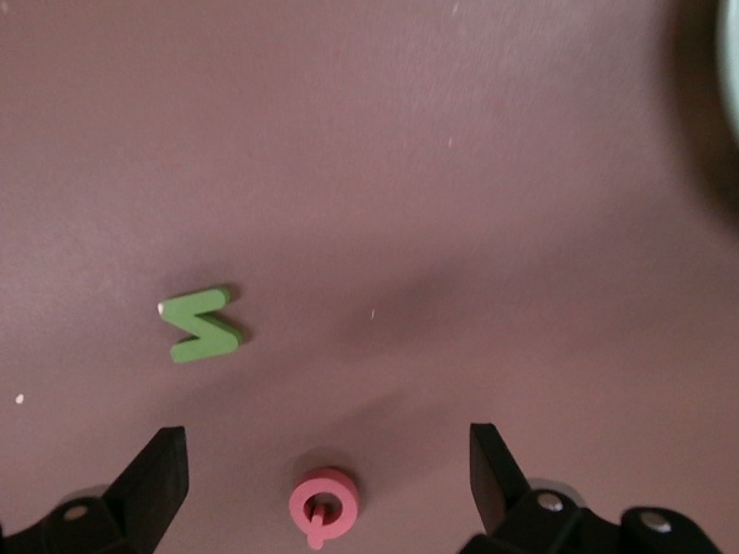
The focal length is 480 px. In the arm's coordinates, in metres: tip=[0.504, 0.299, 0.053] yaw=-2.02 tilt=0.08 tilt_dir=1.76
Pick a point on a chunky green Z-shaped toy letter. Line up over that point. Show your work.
Chunky green Z-shaped toy letter: pixel (215, 337)
Going straight down, the gripper lands at: (343, 368)
Offset right in the picture ≈ -0.056 m
Offset up in the picture ≈ 0.016 m
Picture right, in the arm's axes = (cos(yaw), sin(yaw)) = (cos(-2.02), sin(-2.02)) = (-0.434, -0.901)
Picture up, in the arm's axes = (-sin(yaw), cos(yaw)) = (0.901, -0.434)
Move = offset right * picture right + offset up * picture up = -0.056 * (-0.434, -0.901) + 0.016 * (0.901, -0.434) = (0.039, 0.044) m
New position = tip + move = (0.504, 0.299) + (0.039, 0.044) = (0.543, 0.343) m
Distance to move = sqrt(0.039^2 + 0.044^2) = 0.059 m
Lined up before the move (within 0.02 m)? 0.059 >= 0.02, so no
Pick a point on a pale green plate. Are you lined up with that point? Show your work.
Pale green plate: pixel (730, 42)
Going straight down, the gripper lands at: (343, 368)
Offset right in the picture ≈ 0.138 m
Offset up in the picture ≈ 0.131 m
Picture right, in the arm's axes = (cos(yaw), sin(yaw)) = (cos(-2.02), sin(-2.02)) = (-0.434, -0.901)
Picture up, in the arm's axes = (-sin(yaw), cos(yaw)) = (0.901, -0.434)
Move = offset right * picture right + offset up * picture up = 0.138 * (-0.434, -0.901) + 0.131 * (0.901, -0.434) = (0.058, -0.181) m
New position = tip + move = (0.504, 0.299) + (0.058, -0.181) = (0.562, 0.118) m
Distance to move = sqrt(0.058^2 + (-0.181)^2) = 0.190 m
Lined up (within 0.02 m)? 0.190 >= 0.02, so no
